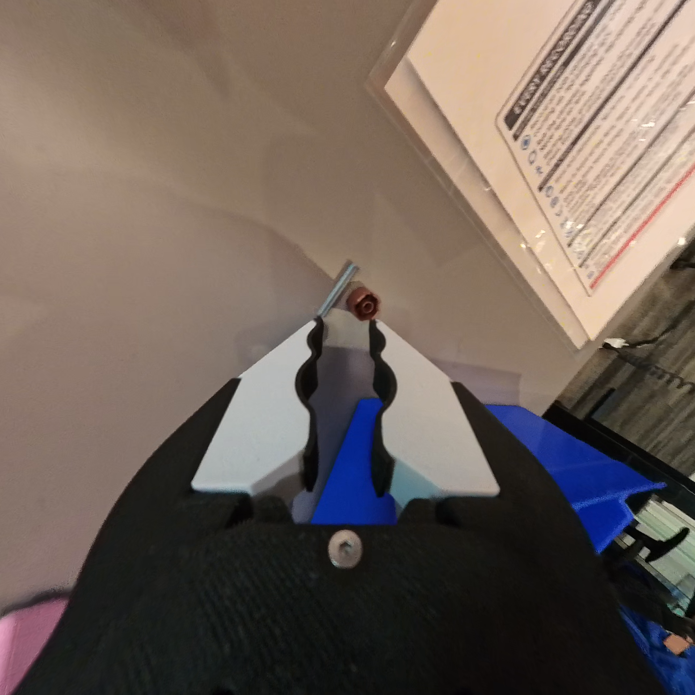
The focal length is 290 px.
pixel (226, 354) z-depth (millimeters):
147
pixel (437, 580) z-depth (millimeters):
46
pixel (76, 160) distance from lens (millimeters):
97
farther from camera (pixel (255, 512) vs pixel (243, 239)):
pixel (243, 239)
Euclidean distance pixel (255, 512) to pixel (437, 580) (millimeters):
38
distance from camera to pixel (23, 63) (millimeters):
84
